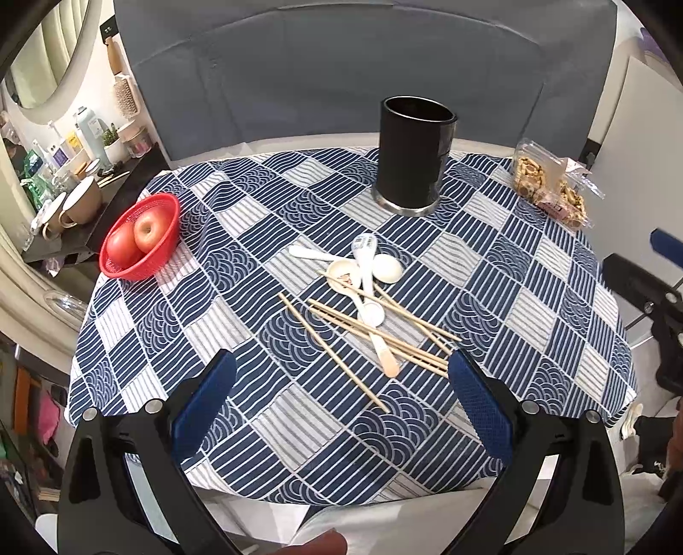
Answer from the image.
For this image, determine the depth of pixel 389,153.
0.331 m.

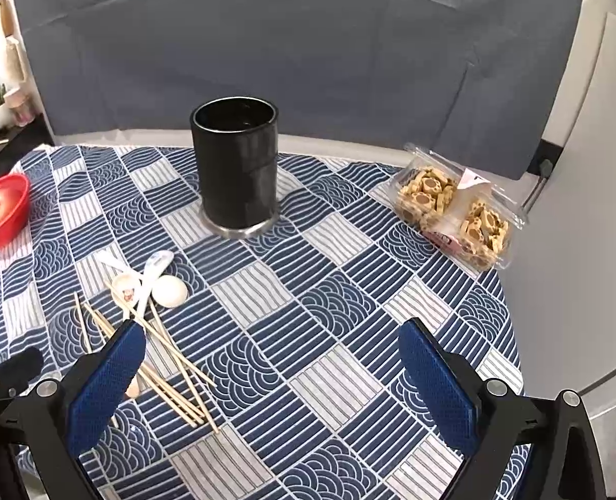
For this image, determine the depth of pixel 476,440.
0.060 m.

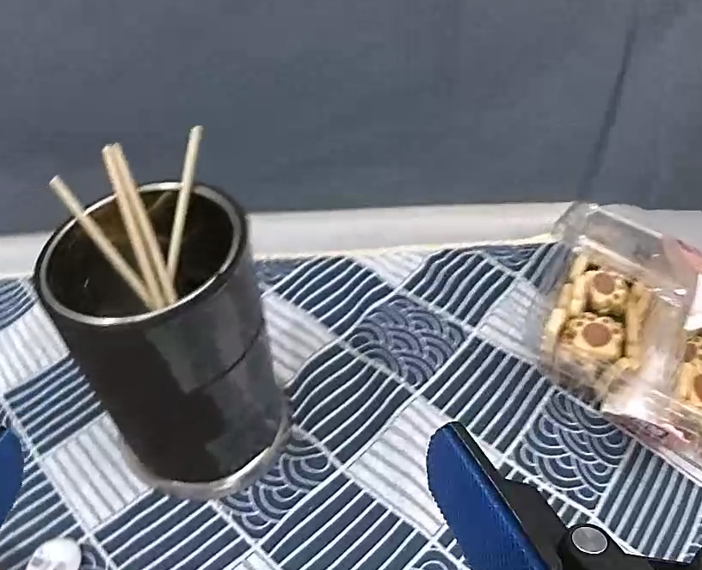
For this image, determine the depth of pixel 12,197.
0.449 m.

